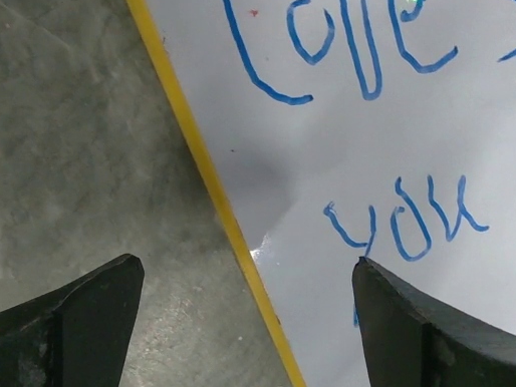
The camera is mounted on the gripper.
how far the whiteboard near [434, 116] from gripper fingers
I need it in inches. About 4.6in
